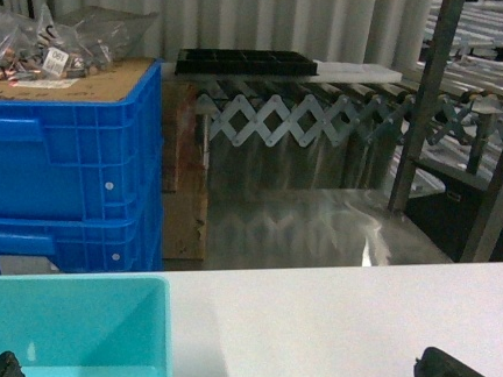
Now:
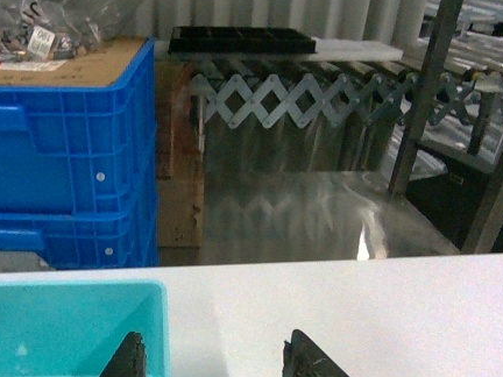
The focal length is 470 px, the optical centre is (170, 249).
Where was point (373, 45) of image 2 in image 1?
[373, 68]
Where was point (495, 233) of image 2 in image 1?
[490, 248]
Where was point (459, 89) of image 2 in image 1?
[457, 110]
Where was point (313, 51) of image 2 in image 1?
[315, 73]
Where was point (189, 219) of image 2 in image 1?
[193, 232]
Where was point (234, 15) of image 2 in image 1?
[239, 39]
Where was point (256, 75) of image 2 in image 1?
[260, 95]
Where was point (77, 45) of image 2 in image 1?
[89, 65]
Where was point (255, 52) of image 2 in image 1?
[259, 74]
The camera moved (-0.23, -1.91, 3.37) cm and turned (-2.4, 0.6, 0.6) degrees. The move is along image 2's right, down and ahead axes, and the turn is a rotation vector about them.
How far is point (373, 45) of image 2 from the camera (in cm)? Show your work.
Same point in image 1: (373, 68)
Lens distortion: small
Without the rotation = (373, 68) rotated by (2.4, -0.6, -0.6) degrees = (369, 44)
Disparity in x = 369 - 373 = -4 px, too small to triangulate
Depth by eye ≈ 174.0 cm
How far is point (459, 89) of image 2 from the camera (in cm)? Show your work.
Same point in image 1: (457, 110)
Lens distortion: small
Without the rotation = (457, 110) rotated by (2.4, -0.6, -0.6) degrees = (453, 86)
Disparity in x = 453 - 459 = -6 px, too small to triangulate
Depth by eye ≈ 149.9 cm
